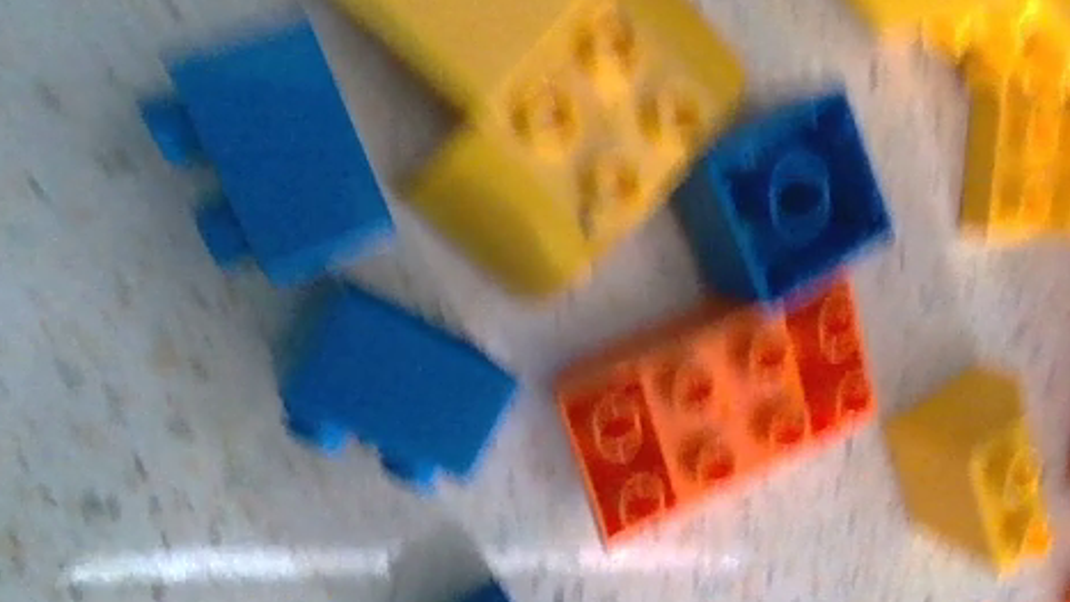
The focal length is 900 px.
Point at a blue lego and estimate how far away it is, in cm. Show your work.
Position in the image: (255, 108)
Edge pixels: (216, 45), (314, 275)
Apparent size = √((314 - 216)² + (275 - 45)²) = 250 px
Actual size ≈ 3.2 cm
Depth = focal length · actual size / apparent size = 900 · 3.2 / 250 = 11.5 cm
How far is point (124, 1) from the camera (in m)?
0.136
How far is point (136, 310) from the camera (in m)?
0.144
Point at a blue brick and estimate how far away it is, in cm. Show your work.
Position in the image: (374, 376)
Edge pixels: (366, 442), (425, 323)
Apparent size = √((425 - 366)² + (442 - 323)²) = 133 px
Actual size ≈ 2.0 cm
Depth = focal length · actual size / apparent size = 900 · 2.0 / 133 = 13.5 cm
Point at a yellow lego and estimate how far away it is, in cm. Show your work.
Position in the image: (963, 456)
Edge pixels: (944, 386), (998, 571)
Apparent size = √((998 - 944)² + (571 - 386)²) = 193 px
Actual size ≈ 4.3 cm
Depth = focal length · actual size / apparent size = 900 · 4.3 / 193 = 20.1 cm
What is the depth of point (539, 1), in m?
0.129
